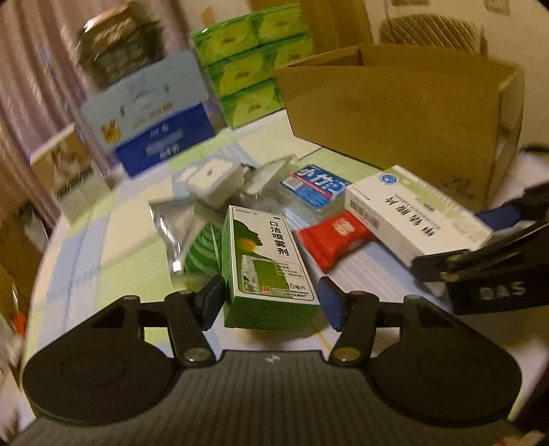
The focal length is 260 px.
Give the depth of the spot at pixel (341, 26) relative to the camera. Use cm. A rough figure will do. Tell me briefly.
73 centimetres or so.

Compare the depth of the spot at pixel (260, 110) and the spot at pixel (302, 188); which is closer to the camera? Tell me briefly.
The spot at pixel (302, 188), by the look of it.

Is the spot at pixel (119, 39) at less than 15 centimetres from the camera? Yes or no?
No

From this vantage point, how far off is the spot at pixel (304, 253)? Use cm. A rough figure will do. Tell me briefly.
23 centimetres or so.

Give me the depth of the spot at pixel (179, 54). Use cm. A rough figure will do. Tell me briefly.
Roughly 43 centimetres.

